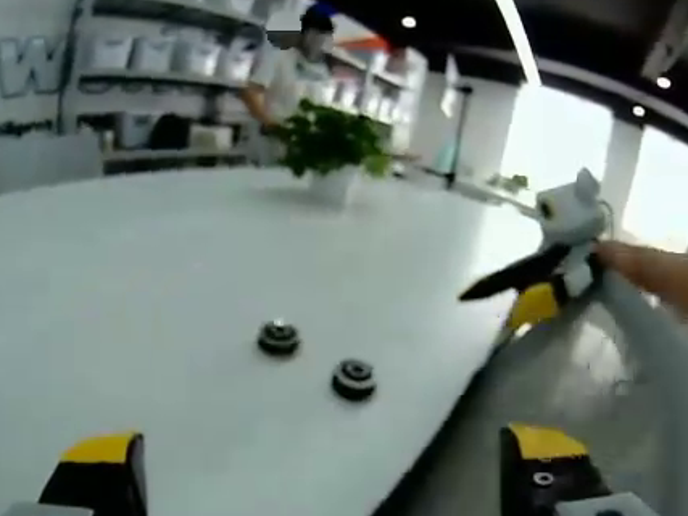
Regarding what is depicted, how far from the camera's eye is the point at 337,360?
1.137ft

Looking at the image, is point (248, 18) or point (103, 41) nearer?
point (103, 41)

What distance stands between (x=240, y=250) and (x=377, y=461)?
417 mm

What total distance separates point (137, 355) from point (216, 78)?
8.172 ft

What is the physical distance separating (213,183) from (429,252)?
0.682 metres

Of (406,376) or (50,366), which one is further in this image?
(406,376)

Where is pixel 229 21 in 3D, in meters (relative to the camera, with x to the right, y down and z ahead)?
(-0.827, -1.830, 2.074)

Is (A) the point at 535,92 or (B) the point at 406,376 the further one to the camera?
(A) the point at 535,92

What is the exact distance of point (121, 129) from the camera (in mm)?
1832

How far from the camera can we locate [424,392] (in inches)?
12.76

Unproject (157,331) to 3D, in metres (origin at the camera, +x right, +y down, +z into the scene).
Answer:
(-0.196, 0.076, 0.318)

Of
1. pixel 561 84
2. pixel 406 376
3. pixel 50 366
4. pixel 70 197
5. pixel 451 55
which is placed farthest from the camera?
pixel 451 55

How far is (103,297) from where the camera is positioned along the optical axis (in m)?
0.343

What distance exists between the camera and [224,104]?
2.427 metres

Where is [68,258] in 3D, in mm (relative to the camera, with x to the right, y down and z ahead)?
(-416, -5, 399)

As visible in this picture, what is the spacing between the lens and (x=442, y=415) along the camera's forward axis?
29.6 centimetres

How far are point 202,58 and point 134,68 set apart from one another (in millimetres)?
531

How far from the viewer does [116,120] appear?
182.0 centimetres

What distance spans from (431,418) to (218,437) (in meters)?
0.191

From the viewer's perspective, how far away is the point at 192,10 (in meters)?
1.777

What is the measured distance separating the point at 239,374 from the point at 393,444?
15.2cm

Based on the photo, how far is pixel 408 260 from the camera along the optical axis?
68.3 centimetres

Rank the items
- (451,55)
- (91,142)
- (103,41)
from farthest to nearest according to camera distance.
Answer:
(451,55) → (103,41) → (91,142)
